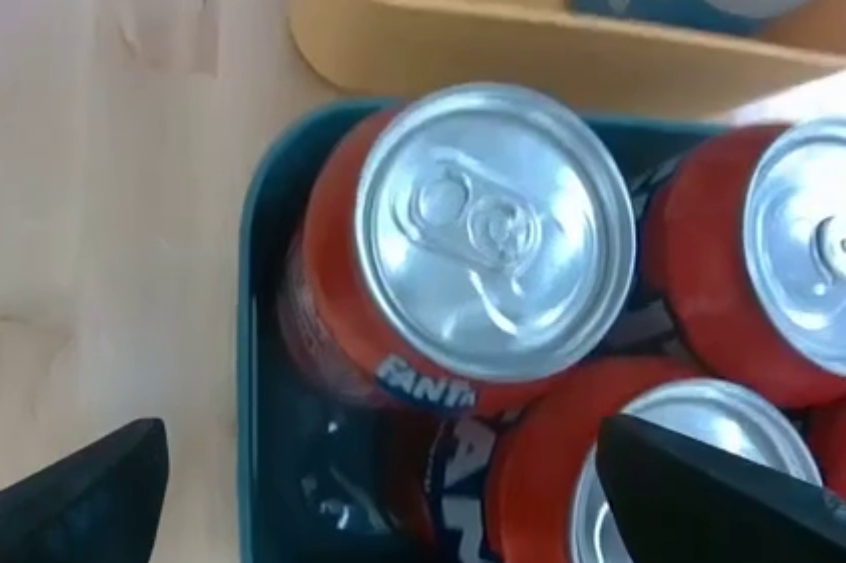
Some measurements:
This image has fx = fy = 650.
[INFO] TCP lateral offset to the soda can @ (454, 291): Right: 10mm.
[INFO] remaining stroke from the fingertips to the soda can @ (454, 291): 15mm.
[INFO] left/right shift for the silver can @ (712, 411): Right: 60mm.
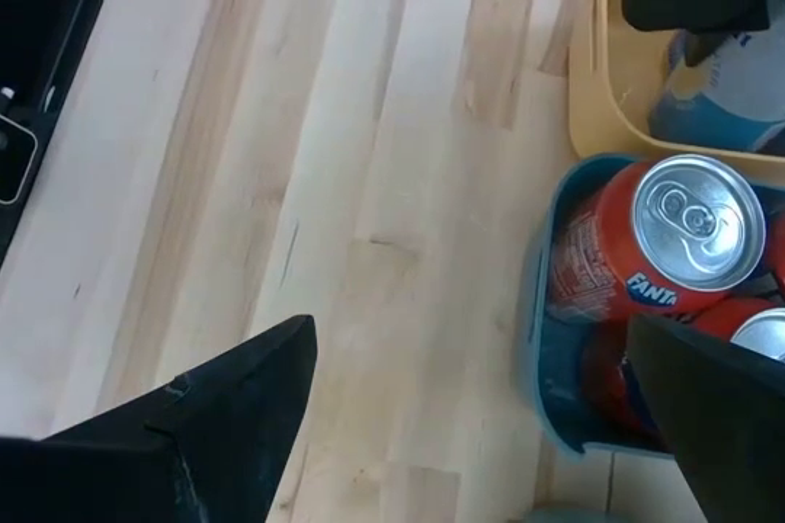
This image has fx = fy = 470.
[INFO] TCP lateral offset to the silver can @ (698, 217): Right: 87mm.
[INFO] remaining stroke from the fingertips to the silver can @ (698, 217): 77mm.
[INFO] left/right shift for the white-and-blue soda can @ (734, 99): Right: 133mm.
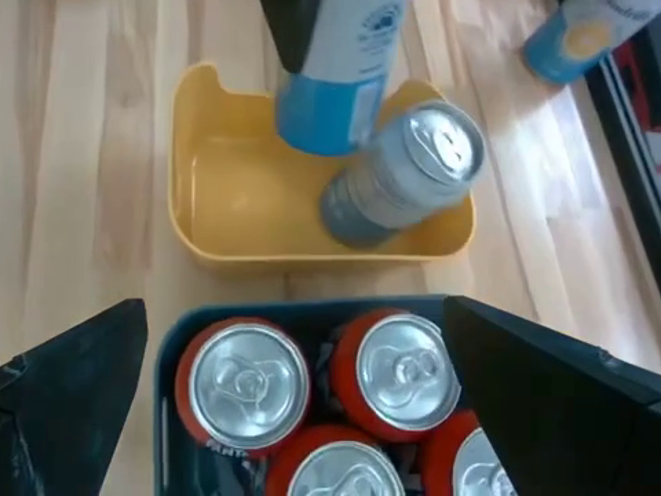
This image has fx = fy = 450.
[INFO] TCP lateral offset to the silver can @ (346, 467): Right: 25mm.
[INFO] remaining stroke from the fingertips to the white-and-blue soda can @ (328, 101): 155mm.
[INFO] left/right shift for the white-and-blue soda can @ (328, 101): Right: 23mm.
